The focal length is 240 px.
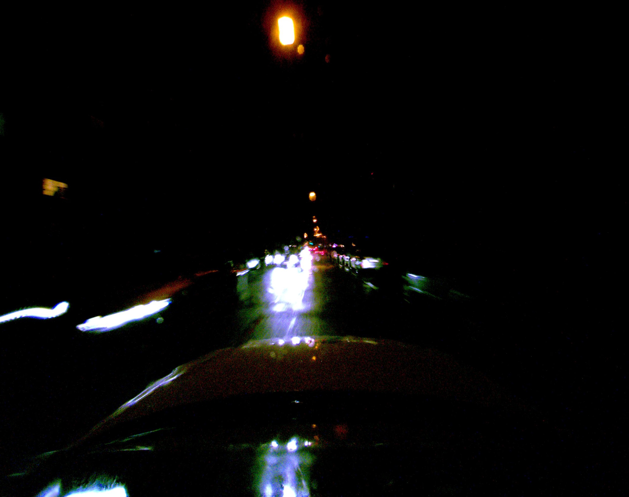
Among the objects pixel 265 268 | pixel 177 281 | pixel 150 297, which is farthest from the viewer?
pixel 265 268

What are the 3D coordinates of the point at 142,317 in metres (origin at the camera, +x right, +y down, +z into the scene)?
(-2.58, 1.01, 3.43)

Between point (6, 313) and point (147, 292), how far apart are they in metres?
6.25

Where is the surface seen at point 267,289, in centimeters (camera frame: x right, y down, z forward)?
(-196, 159, 902)

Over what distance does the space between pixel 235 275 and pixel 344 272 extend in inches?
385

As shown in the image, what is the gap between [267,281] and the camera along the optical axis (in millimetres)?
11195

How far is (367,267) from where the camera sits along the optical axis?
13.6 meters

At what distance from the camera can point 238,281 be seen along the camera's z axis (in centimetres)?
645

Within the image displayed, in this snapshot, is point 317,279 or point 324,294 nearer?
point 324,294

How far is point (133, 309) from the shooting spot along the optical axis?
3424 millimetres

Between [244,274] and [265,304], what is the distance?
3.82ft

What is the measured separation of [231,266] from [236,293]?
83cm

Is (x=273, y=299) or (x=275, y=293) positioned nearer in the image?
(x=273, y=299)

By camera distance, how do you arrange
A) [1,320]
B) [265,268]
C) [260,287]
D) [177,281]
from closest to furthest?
[177,281] < [1,320] < [260,287] < [265,268]

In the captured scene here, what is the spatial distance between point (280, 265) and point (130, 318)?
17570 mm

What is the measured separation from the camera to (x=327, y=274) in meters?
14.4

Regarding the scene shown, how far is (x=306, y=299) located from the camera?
7.22 metres

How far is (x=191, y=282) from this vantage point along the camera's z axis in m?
4.40

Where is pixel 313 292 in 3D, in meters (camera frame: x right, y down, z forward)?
(-0.19, 1.57, 8.20)

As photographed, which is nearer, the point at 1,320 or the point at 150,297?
the point at 150,297

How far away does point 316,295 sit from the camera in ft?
25.7

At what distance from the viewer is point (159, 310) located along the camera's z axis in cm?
355

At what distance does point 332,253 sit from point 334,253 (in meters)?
0.19
